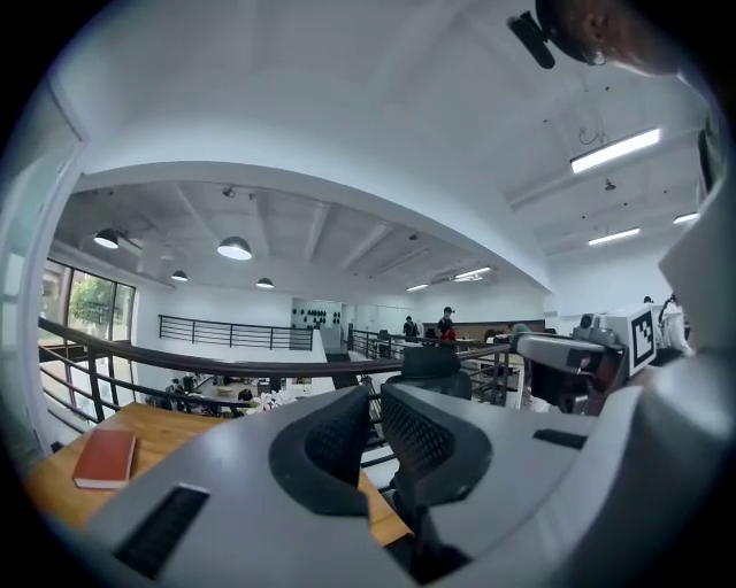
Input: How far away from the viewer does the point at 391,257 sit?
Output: 4.99 metres
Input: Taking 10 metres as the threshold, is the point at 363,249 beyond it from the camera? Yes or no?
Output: no
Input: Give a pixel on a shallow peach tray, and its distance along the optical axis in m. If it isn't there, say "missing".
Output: missing
